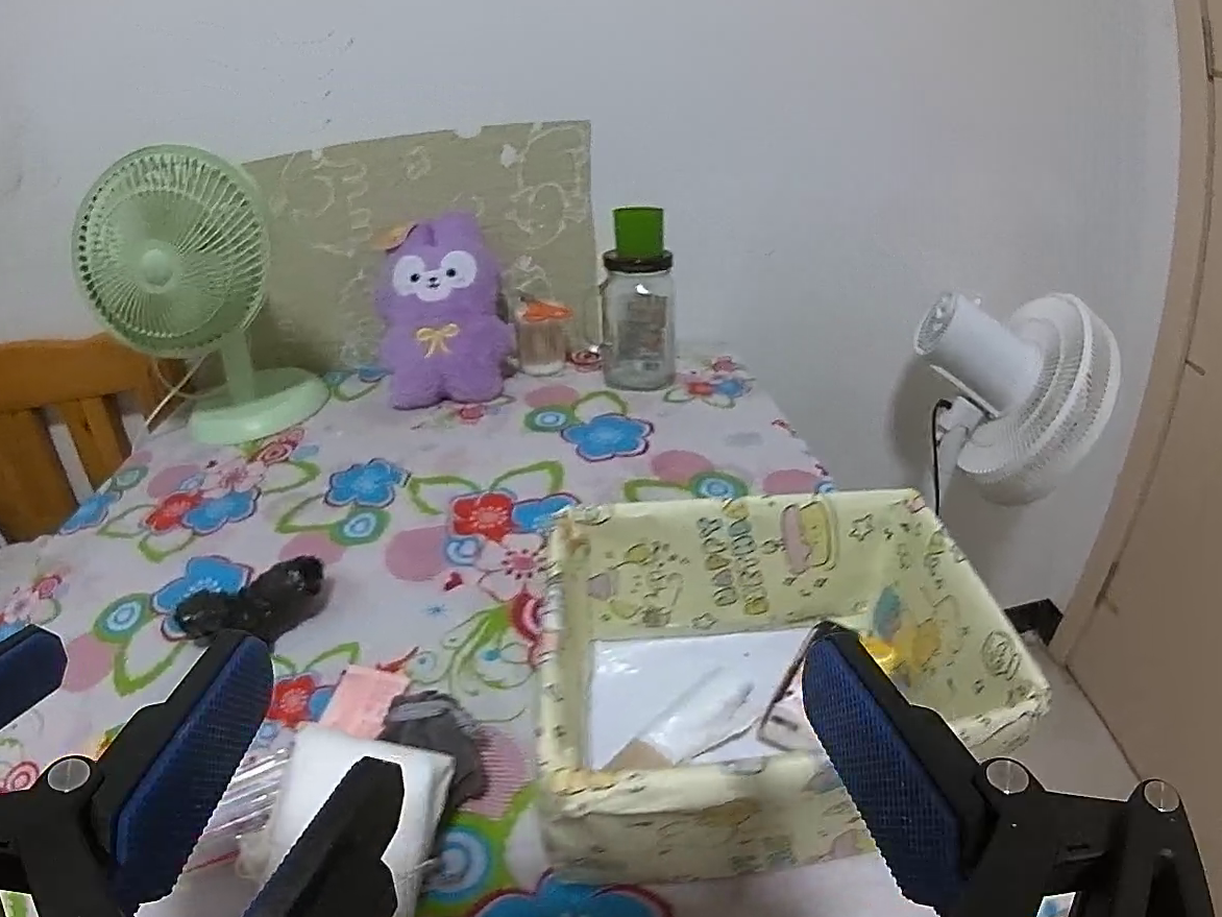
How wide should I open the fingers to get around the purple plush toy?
12.8 cm.
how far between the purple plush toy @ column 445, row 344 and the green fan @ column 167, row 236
30.1 cm.
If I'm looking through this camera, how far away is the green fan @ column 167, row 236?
48.9 cm.
